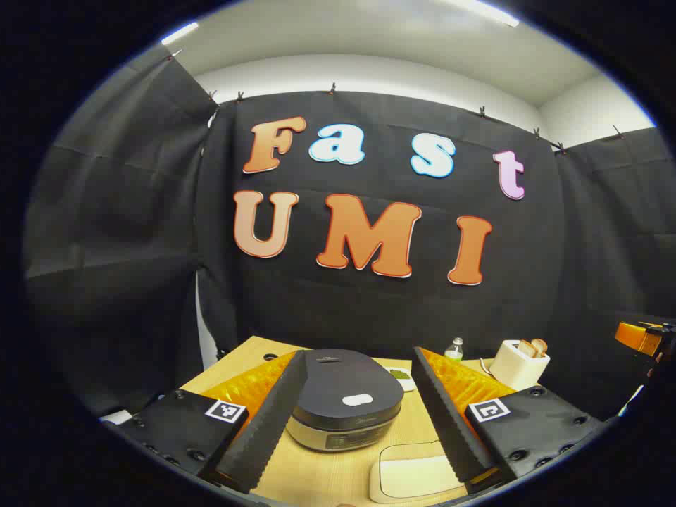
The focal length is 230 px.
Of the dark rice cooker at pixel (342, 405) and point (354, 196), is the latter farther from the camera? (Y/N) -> Y.
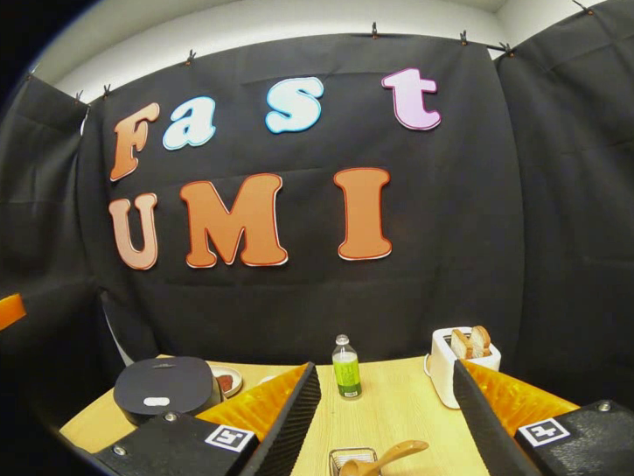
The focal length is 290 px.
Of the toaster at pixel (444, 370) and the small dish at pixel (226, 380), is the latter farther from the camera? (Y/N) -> Y.
